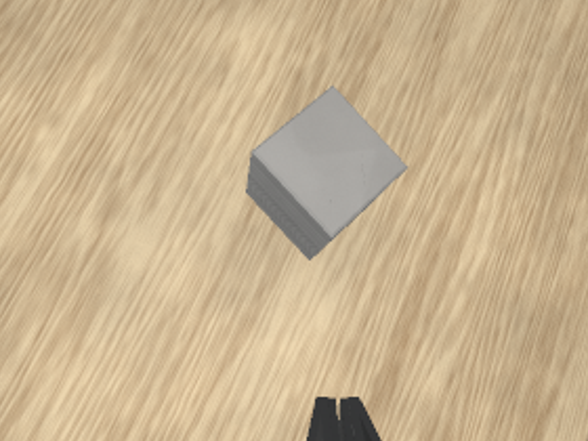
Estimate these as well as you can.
From the camera's viewpoint, is the surface at x=416, y=17 closer in than the cube located at x=320, y=171? Write 1 for yes and 0 for no.

0

Is the surface at x=198, y=85 more than 40 cm from where the picture was taken? Write 1 for yes and 0 for no.

0

How far off is the surface at x=379, y=316 from whoever took this picture in cm? Round it.

Around 20 cm.

Distance from the surface at x=198, y=85 to the surface at x=51, y=381 in cm? Round it.

Best guess: 15 cm.

Give me the direct distance from the surface at x=490, y=137 to the cube located at x=320, y=171. (Unit: cm) Round it.

13 cm

What's the camera depth reading for the surface at x=490, y=137 in cm? Round it.

Depth: 24 cm.

So how far away from us is the surface at x=51, y=381 in this picture in cm? Round it.

17 cm.

Work out how far the surface at x=219, y=76 is from the camera's viewpoint. (Unit: cm) Round it.

Around 22 cm.

